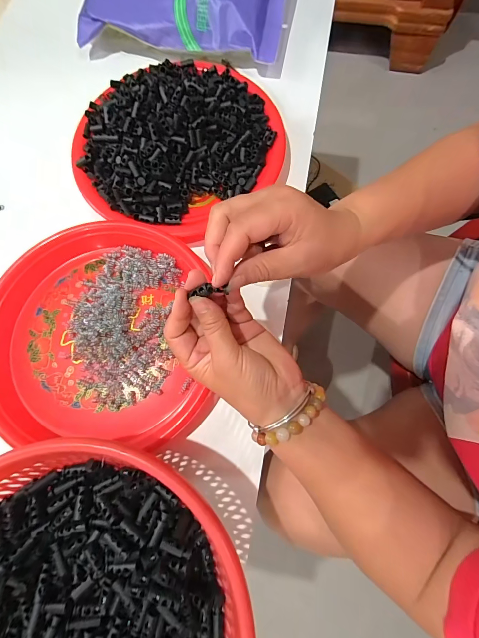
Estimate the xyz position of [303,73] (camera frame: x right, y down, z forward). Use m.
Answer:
(0.093, -0.353, 0.439)

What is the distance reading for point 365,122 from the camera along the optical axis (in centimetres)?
108.4

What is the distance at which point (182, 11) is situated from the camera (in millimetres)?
414

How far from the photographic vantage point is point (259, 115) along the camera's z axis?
389 mm

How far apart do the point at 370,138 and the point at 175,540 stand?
1263 millimetres

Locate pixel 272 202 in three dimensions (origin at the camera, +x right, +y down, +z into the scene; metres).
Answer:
(0.022, -0.077, 0.203)

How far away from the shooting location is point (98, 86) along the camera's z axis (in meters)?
0.448

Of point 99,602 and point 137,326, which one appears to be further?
point 137,326

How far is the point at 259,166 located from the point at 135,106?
159mm

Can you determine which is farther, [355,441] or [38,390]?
[38,390]

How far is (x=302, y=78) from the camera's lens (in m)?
0.438

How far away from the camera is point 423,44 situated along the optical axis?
3.313ft

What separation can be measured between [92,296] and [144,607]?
28.2 centimetres

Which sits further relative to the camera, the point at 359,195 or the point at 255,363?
the point at 359,195

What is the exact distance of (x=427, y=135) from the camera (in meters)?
1.038

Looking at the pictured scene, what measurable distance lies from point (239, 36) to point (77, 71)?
24.4 centimetres

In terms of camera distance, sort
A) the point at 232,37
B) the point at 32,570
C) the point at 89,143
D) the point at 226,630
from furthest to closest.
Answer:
the point at 232,37
the point at 89,143
the point at 32,570
the point at 226,630

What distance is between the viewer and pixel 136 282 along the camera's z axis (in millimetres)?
348

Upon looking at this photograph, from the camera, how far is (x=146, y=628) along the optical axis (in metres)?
0.220

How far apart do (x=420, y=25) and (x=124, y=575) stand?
1.477 metres

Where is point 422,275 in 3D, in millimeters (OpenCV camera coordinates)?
(244, -57, 407)

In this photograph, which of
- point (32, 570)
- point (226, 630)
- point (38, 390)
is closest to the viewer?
point (226, 630)

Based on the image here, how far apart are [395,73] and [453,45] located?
0.227m
